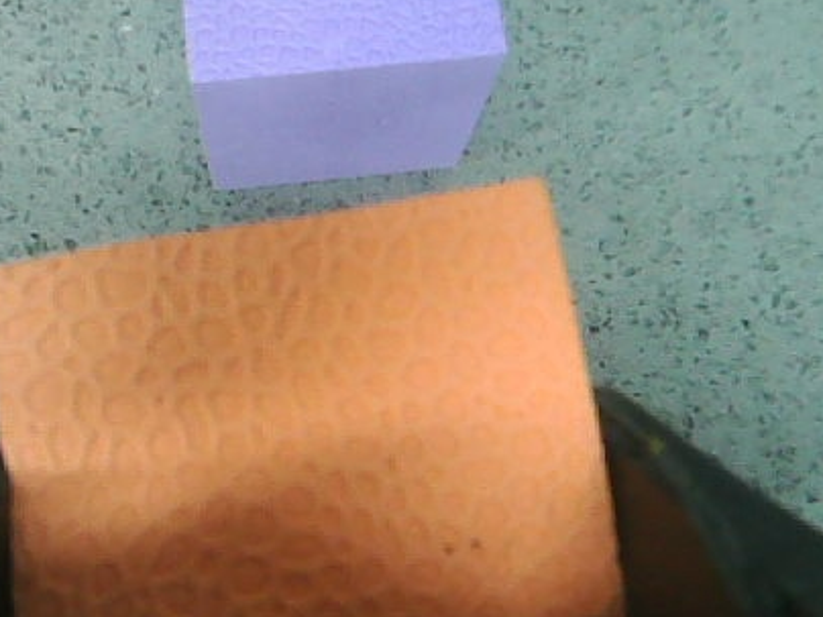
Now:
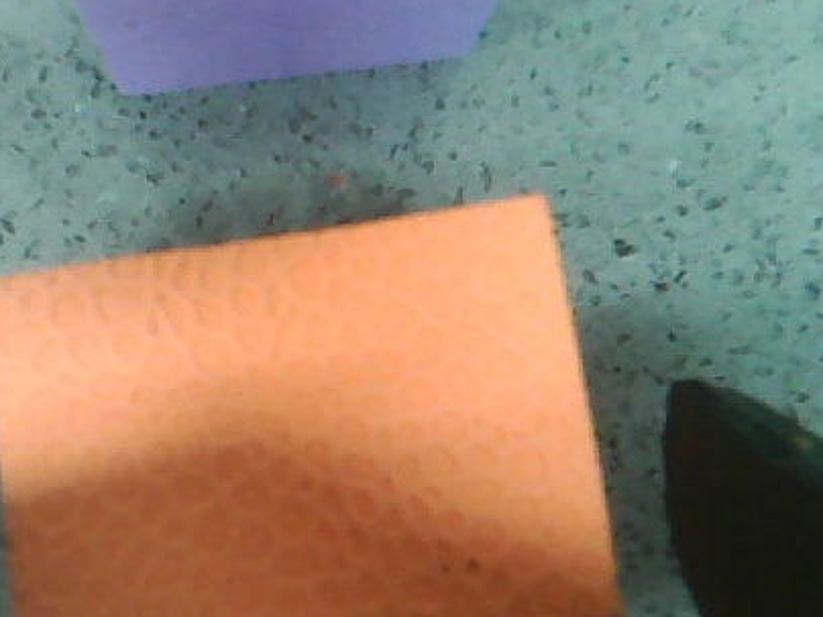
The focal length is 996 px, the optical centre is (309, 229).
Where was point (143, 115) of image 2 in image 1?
[229, 204]
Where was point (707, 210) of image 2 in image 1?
[626, 276]
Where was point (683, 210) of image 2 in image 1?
[609, 276]
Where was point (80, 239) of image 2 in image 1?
hidden
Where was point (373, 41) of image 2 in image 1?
[390, 156]
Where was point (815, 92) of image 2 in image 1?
[701, 196]
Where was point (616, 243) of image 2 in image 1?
hidden
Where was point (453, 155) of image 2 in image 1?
hidden
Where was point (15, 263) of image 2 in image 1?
hidden
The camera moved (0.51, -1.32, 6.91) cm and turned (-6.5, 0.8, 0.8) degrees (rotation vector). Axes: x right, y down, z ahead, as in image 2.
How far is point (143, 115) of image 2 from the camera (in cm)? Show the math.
In image 1: (229, 204)
Lens distortion: small
Without the rotation = (229, 204) rotated by (6.5, -0.8, -0.8) degrees = (213, 91)
Shift in x = 213 - 143 = 70 px
Pixels from centre = 213 - 309 = -96 px
Depth = (focal length × move right - pixels from centre × move ahead) / shift = (996 × 0.51 - (-96) × 6.91) / 70 = (507.96 - (-663.36)) / 70 = 1171.32 / 70 = 16.7 cm
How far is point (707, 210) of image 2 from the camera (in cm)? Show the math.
In image 1: (626, 276)
Lens distortion: small
Without the rotation = (626, 276) rotated by (6.5, -0.8, -0.8) degrees = (611, 159)
Shift in x = 611 - 707 = -96 px
Pixels from centre = 611 - 309 = 302 px
Depth = (focal length × move right - pixels from centre × move ahead) / shift = (996 × 0.51 - 302 × 6.91) / (-96) = (507.96 - 2086.82) / (-96) = -1578.86 / (-96) = 16.4 cm
